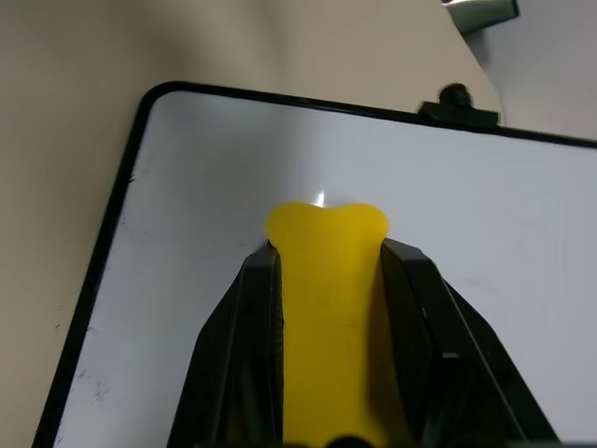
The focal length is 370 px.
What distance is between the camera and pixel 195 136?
128 mm

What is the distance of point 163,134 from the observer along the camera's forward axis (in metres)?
0.13

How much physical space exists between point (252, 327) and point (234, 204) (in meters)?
0.06

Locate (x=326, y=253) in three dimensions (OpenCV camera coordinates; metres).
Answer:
(0.008, 0.008, 0.095)

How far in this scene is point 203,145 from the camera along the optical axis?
5.03 inches

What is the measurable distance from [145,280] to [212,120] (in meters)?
0.06

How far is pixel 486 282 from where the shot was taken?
121 millimetres

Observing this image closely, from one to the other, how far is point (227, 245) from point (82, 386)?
5.3 cm

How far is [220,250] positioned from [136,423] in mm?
51

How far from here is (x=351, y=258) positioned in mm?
95

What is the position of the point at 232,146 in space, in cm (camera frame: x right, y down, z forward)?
(-2.2, -2.7, 12.9)

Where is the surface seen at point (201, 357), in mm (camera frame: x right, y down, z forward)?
(-16, 24, 65)

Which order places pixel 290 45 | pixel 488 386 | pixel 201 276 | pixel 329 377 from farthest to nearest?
pixel 290 45 → pixel 201 276 → pixel 329 377 → pixel 488 386

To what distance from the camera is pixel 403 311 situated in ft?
0.26

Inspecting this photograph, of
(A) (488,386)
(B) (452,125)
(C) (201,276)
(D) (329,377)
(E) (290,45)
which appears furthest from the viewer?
(E) (290,45)

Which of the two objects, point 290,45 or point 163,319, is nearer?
point 163,319

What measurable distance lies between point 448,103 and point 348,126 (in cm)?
4.5

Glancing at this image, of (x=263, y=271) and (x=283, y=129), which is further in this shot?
(x=283, y=129)

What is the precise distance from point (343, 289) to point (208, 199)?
5.5 centimetres

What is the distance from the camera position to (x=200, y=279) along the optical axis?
0.11m

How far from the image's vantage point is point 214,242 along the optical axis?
0.12 metres

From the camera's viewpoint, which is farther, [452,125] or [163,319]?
[452,125]

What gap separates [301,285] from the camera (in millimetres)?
91
